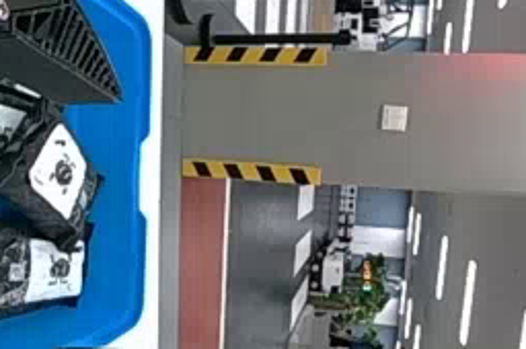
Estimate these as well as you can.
I want to know how far the black packet at (46, 179) is from the camera.
A. 17 cm
B. 34 cm
B.
What's the grasp width for the black packet at (46, 179)?
A. 13 cm
B. 4 cm
C. 7 cm
D. 2 cm
C.
